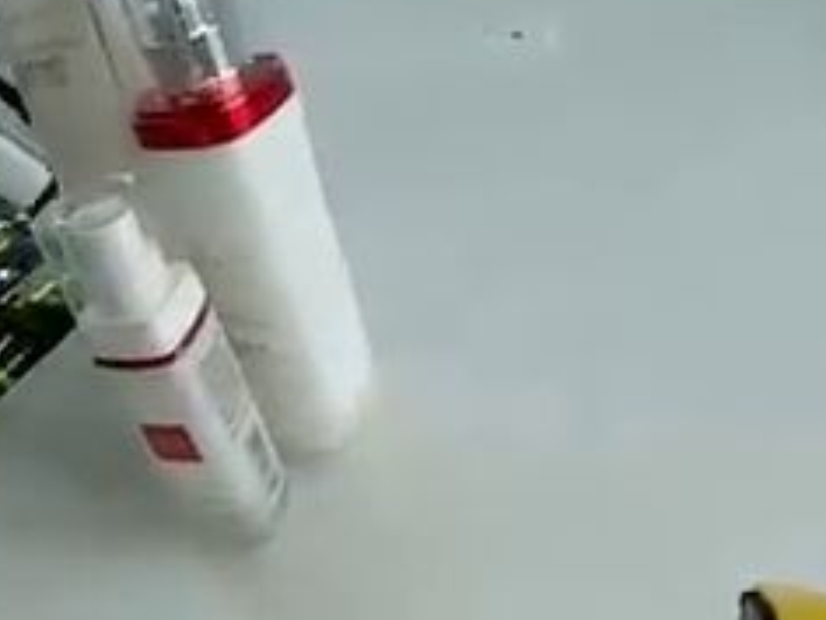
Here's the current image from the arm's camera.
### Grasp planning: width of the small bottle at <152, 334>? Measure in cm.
3.1

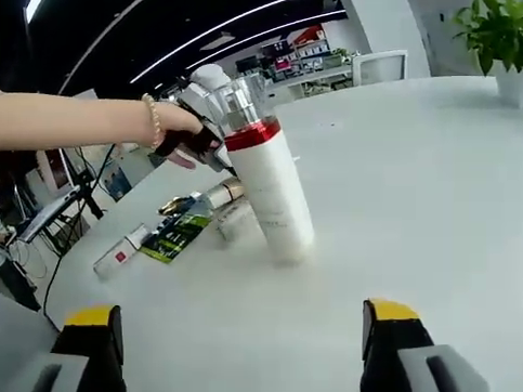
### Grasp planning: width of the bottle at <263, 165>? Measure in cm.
4.1

